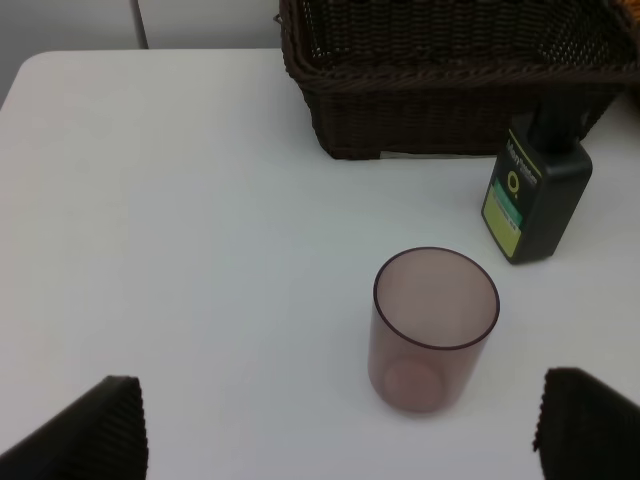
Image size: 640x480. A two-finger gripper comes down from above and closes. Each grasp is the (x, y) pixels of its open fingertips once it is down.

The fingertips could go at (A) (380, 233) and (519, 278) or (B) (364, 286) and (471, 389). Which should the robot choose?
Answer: B

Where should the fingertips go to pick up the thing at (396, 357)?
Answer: [[353, 300], [507, 346]]

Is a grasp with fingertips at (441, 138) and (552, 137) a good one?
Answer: No

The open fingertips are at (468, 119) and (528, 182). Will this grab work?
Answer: No

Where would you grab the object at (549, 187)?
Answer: [[500, 135], [606, 129]]

